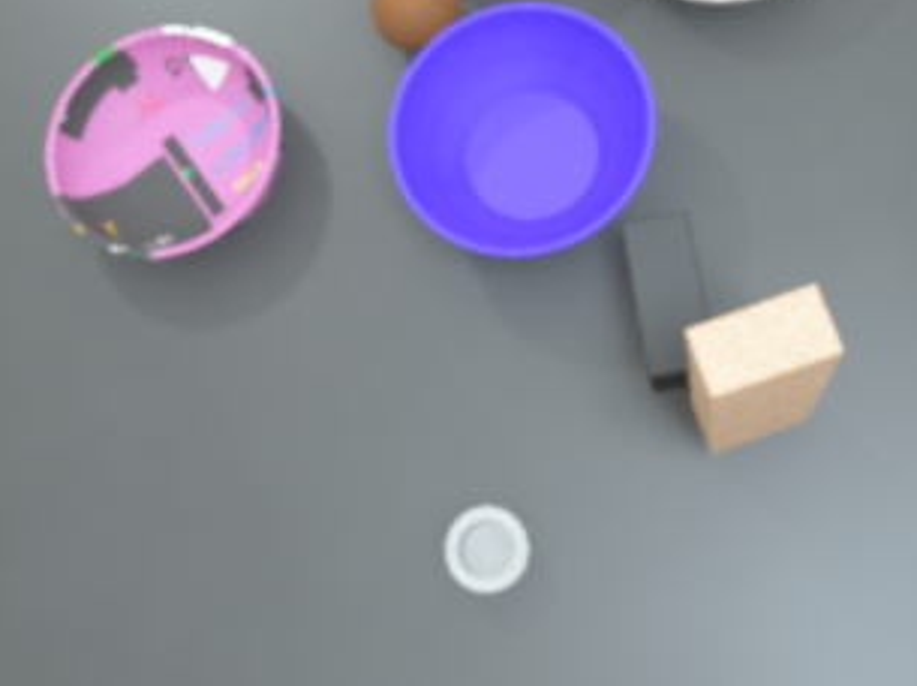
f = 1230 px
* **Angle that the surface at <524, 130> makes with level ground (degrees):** 0
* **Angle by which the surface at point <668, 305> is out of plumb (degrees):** 90
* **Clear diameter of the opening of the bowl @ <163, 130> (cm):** 10.8
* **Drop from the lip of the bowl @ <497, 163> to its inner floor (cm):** 3.7
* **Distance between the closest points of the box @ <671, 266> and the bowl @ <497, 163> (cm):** 0.5
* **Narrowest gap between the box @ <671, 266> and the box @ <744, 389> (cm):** 0.6
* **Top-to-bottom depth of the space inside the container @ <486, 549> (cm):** 1.1
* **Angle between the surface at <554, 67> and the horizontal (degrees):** 47
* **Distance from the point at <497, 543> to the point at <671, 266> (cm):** 14.1
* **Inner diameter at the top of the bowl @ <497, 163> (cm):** 11.2
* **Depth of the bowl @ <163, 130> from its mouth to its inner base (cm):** 2.7
